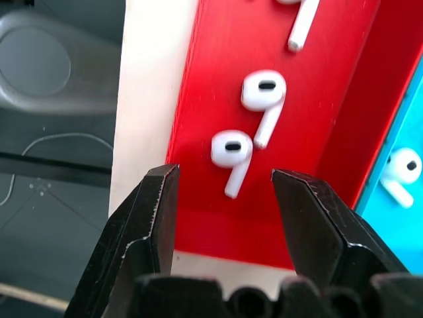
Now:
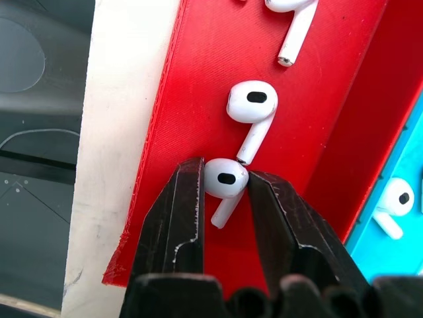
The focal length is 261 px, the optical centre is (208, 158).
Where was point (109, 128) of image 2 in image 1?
[141, 116]
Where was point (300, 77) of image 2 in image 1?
[308, 59]
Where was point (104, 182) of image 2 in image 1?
[137, 164]
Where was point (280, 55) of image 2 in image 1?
[290, 40]
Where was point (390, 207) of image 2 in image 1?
[399, 174]
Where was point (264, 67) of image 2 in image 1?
[276, 53]
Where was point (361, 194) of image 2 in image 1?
[368, 159]
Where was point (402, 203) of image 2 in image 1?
[410, 170]
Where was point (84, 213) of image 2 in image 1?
[121, 193]
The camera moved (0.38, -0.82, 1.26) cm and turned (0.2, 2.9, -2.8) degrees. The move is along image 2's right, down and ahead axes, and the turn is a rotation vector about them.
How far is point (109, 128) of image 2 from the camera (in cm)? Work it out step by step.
Match in image 1: (141, 116)
Lens distortion: small
Without the rotation = (141, 116) rotated by (-0.2, -2.9, 2.8) degrees = (129, 113)
Disparity in x = 129 − 109 = 20 px
Pixels from centre = 129 − 208 = -79 px
Depth = (focal length × move right − pixels from centre × move ahead) / disparity = (261 × 0.38 − (-79) × 1.26) / 20 = (99.18 − (-99.54)) / 20 = 198.72 / 20 = 9.9 cm
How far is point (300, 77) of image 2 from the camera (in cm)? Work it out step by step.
Match in image 1: (308, 59)
Lens distortion: small
Without the rotation = (308, 59) rotated by (-0.2, -2.9, 2.8) degrees = (298, 66)
Disparity in y = 66 − 77 = -11 px
Pixels from centre = 66 − 158 = -92 px
Depth = (focal length × move down − pixels from centre × move ahead) / disparity = (261 × (-0.82) − (-92) × 1.26) / (-11) = (-214.02 − (-115.92)) / (-11) = -98.1 / (-11) = 8.9 cm
